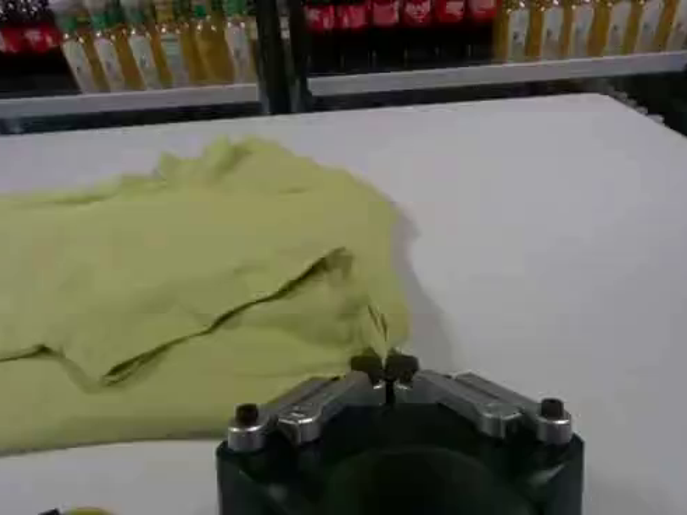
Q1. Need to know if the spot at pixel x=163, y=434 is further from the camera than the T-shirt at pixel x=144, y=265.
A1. No.

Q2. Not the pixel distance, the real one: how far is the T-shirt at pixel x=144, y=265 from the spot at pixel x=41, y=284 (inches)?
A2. Approximately 2.7 in.

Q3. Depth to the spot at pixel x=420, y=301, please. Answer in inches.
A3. Approximately 11.1 in.

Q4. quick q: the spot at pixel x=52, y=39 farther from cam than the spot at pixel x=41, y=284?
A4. Yes.

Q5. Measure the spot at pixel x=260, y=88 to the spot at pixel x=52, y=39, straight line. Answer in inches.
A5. Approximately 18.4 in.

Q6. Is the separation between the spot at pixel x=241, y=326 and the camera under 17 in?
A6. Yes.

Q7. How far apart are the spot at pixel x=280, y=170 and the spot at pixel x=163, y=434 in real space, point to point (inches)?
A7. Approximately 11.2 in.

